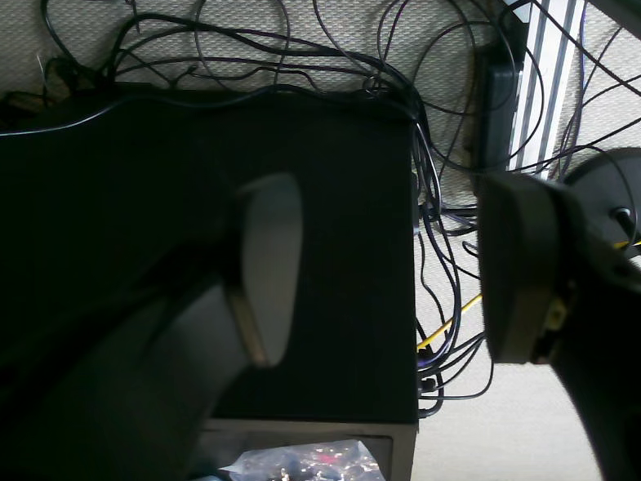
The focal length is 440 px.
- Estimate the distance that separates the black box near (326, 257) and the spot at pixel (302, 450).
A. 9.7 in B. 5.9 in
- B
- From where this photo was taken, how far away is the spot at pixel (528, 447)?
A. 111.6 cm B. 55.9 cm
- A
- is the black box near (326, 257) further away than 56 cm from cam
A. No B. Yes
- A
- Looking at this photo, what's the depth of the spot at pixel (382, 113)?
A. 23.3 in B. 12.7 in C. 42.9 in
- A
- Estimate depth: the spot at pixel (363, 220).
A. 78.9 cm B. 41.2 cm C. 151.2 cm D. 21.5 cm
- B
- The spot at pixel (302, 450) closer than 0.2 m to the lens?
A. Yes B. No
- B
